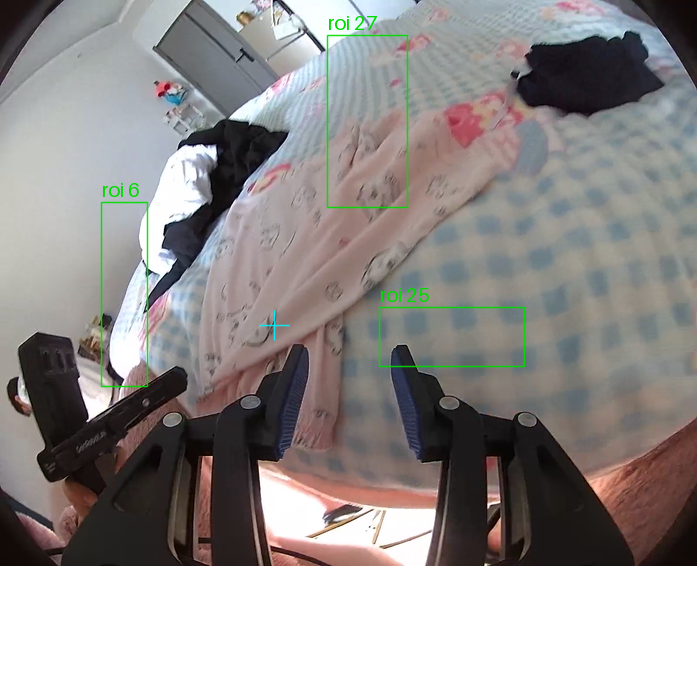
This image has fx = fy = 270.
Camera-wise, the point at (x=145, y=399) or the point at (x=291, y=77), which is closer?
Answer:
The point at (x=145, y=399)
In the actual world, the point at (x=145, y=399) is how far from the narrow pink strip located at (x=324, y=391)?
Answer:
~135mm
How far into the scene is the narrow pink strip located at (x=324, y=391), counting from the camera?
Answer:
~181mm
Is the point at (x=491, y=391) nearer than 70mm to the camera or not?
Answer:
No
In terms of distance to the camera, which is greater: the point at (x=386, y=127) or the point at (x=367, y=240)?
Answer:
The point at (x=386, y=127)
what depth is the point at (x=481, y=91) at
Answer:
~263mm
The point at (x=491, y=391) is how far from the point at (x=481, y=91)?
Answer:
~368mm
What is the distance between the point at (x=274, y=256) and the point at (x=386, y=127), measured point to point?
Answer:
~219mm
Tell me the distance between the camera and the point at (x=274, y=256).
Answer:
~272mm
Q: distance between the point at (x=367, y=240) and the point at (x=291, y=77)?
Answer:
~1153mm
